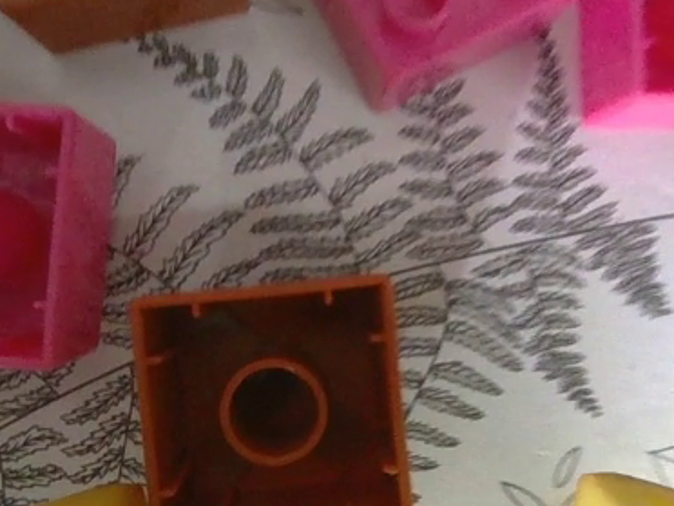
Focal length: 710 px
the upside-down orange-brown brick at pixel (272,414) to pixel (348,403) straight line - 1.1 centimetres
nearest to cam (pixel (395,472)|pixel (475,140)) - pixel (395,472)
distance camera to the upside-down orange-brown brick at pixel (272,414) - 9.9 centimetres
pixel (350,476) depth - 10.0 centimetres
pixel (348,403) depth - 10.2 centimetres
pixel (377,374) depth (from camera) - 10.0 centimetres
